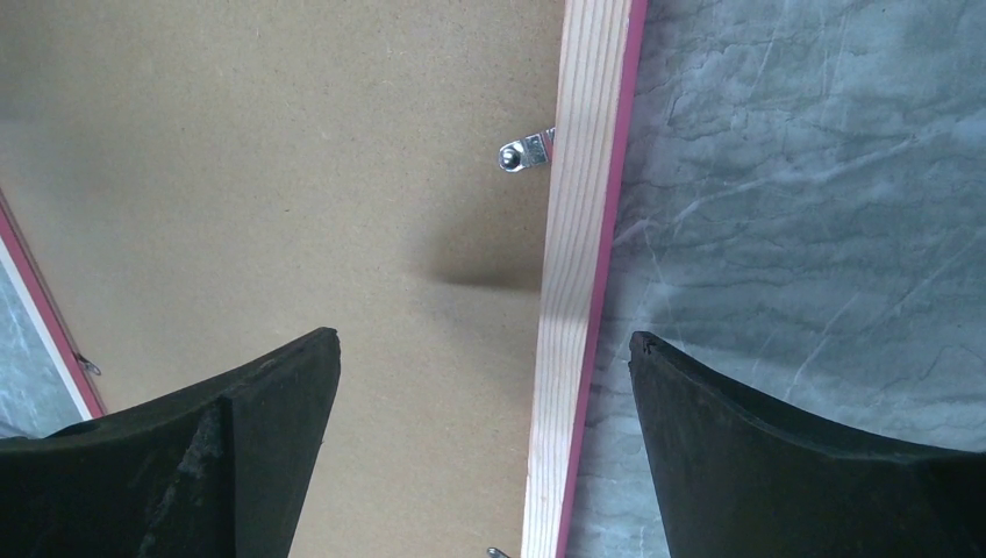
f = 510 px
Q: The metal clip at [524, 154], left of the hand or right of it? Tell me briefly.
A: Hmm, right.
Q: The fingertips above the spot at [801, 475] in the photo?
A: Yes.
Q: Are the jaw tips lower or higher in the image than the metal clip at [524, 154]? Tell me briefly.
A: The jaw tips are lower in the image.
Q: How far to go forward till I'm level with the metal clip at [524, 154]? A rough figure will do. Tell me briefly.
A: 36 millimeters or so.
